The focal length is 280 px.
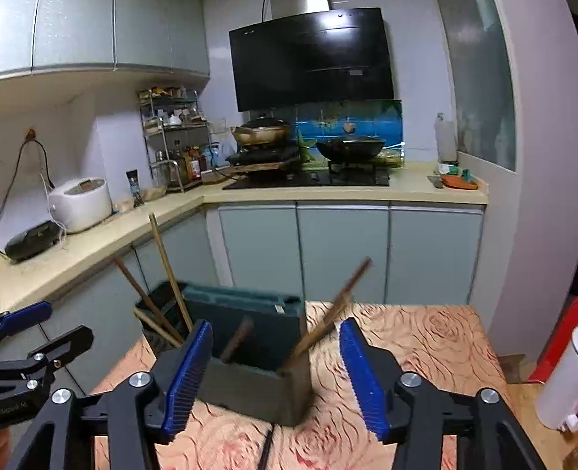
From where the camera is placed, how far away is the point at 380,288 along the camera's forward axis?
1.133m

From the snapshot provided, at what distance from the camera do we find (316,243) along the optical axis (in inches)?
45.26

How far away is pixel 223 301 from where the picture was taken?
0.309m

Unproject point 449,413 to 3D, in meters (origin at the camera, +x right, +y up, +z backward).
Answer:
(0.048, -0.051, -0.060)

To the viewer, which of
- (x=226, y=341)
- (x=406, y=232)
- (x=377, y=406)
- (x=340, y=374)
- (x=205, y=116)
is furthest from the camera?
(x=205, y=116)

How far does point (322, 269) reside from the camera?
118.9 centimetres

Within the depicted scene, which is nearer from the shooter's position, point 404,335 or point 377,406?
point 377,406

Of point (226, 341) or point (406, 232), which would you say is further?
point (406, 232)

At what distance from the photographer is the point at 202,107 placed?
1.634 m

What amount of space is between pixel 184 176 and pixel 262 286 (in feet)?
2.327

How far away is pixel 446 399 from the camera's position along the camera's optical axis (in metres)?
0.066

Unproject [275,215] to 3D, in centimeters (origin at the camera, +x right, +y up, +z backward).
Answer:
(-5.4, 8.1, -115.9)

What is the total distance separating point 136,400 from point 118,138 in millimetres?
1452

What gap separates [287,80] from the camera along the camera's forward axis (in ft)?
4.369

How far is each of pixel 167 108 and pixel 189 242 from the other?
2.588ft

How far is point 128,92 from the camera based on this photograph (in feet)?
3.794

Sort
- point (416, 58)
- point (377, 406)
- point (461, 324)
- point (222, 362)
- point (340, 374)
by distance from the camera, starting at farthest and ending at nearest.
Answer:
point (416, 58) > point (461, 324) > point (340, 374) > point (222, 362) > point (377, 406)

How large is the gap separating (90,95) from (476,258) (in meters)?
1.824

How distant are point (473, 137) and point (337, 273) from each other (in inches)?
34.34

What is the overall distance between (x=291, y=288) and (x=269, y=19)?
151.0 cm

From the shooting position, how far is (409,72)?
122.2 cm

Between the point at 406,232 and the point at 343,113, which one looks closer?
the point at 406,232

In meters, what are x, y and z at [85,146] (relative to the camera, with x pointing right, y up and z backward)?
(-0.986, 0.460, -1.070)
